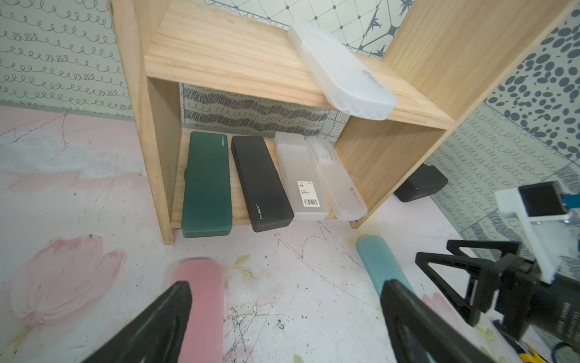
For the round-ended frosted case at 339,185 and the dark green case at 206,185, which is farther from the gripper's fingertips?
The round-ended frosted case
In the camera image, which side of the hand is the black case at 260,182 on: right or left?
Left
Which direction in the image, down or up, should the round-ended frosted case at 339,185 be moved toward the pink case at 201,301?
Down
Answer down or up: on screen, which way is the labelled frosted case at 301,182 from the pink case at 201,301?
Up
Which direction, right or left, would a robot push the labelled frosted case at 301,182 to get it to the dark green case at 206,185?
Left
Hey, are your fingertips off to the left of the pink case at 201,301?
Nope
